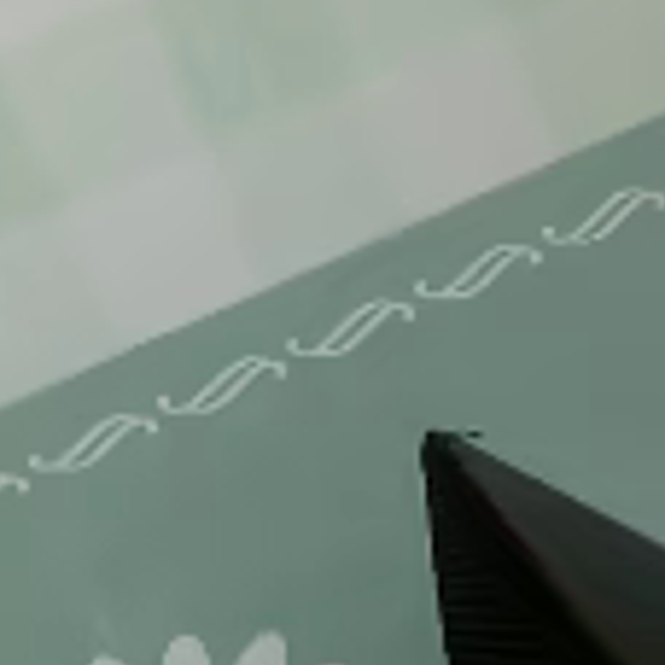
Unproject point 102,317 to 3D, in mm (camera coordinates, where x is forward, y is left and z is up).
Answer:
(332, 55, 3)

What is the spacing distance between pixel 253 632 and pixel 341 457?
0.05 m

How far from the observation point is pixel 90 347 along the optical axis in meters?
0.33

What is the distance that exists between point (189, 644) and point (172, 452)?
0.170ft

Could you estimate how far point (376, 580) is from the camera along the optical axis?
14.48 inches

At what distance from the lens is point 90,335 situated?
1.090 ft

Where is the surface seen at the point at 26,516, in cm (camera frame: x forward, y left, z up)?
(33.9, 7.5, -4.5)

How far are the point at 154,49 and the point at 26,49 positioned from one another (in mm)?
30

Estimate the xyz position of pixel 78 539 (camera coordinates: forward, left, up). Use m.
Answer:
(0.345, 0.062, -0.051)

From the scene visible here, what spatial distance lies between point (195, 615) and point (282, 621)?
2.3 cm

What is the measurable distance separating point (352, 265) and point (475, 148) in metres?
0.04

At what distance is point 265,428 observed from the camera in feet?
1.15

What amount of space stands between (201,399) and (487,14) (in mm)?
116

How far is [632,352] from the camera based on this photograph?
0.37 m

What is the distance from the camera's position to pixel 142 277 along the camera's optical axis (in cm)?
33.2

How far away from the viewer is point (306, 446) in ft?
1.16

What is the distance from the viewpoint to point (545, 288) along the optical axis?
1.183 ft

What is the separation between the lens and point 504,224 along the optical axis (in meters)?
0.35
